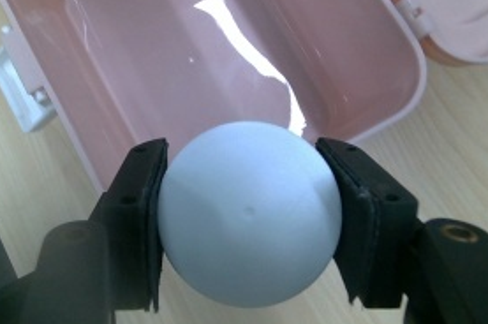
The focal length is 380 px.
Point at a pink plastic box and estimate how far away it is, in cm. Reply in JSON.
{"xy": [184, 34], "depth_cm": 30.6}
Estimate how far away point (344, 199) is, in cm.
8.4
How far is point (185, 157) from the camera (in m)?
0.09
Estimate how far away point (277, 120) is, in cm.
29.8
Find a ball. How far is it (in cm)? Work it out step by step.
Position in the image: (251, 215)
Endpoints: (250, 122), (250, 307)
Size in the image = 307 - 122 = 185 px
Actual size: about 4.1 cm
Depth = focal length * actual size / size in the image = 380 * 4.1 / 185 = 8.4 cm
